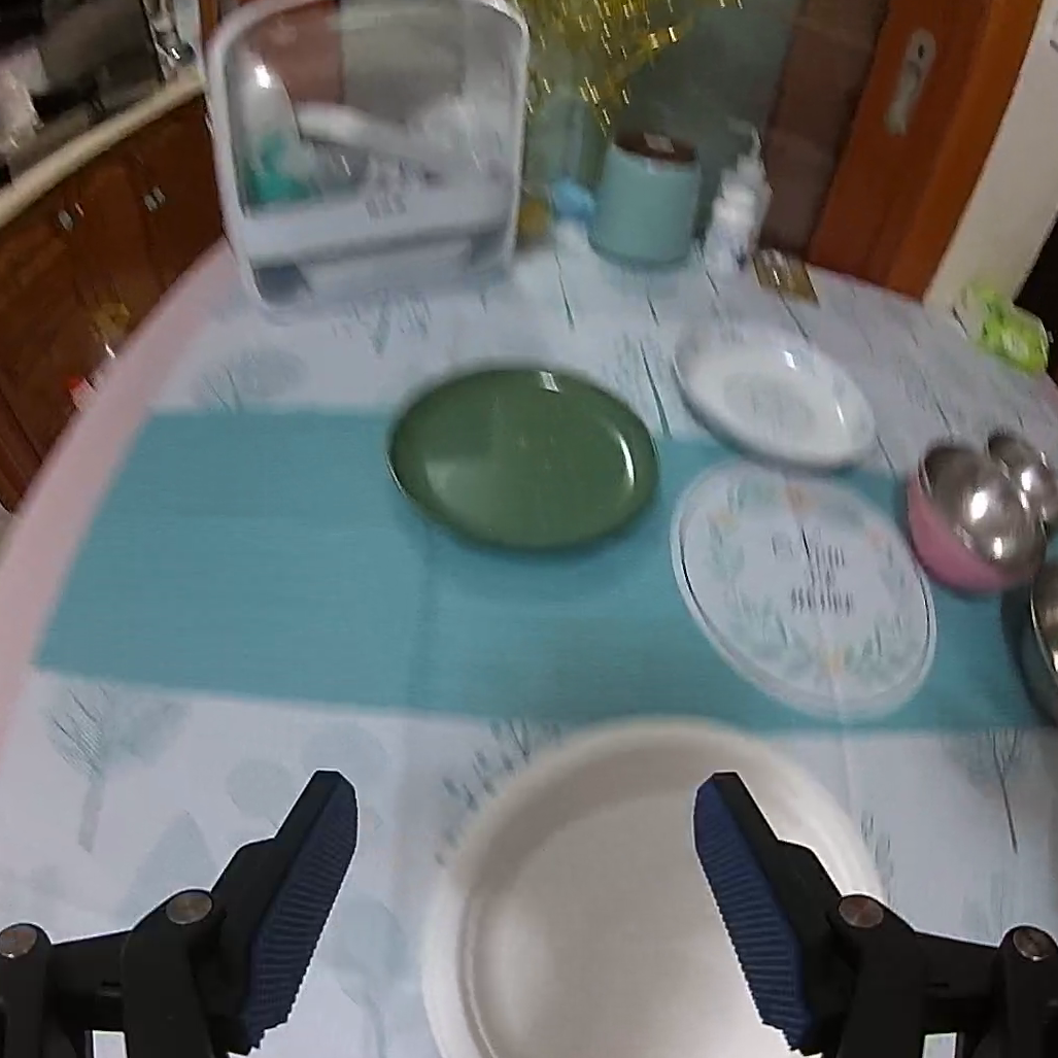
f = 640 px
### For grasp planning: is the width of the green plate located at x=519, y=456 more than 9 cm? Yes or no?
Yes

### Toward the patterned plate located at x=806, y=587, does the large white plate located at x=587, y=1000 need to move up or down in the image?
Up

### If the robot picked up the large white plate located at x=587, y=1000, which horizontal direction would it need to carry it to reach the patterned plate located at x=806, y=587?
Right

### Is the patterned plate located at x=806, y=587 found to the left or right of the green plate located at x=519, y=456 in this wrist-cam image?
Right

### The green plate located at x=519, y=456 remains still. In the picture, must the large white plate located at x=587, y=1000 travel down or up to get to it?
Up

